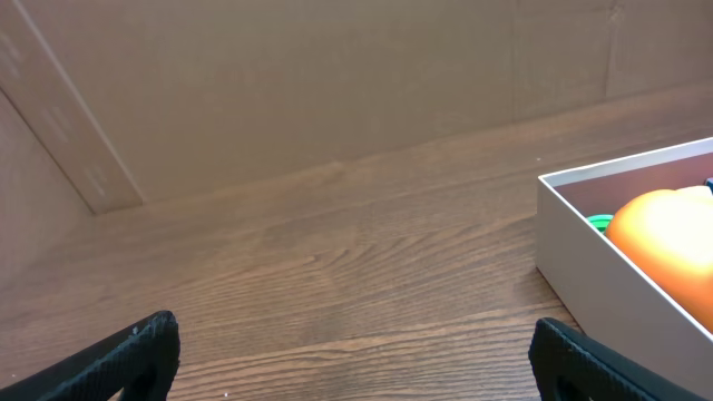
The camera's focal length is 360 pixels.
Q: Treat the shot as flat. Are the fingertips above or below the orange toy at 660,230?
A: Below.
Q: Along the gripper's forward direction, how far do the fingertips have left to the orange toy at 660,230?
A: About 11.2 centimetres.
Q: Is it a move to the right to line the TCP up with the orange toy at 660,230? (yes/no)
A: Yes
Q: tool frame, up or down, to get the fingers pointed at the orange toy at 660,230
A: Down.
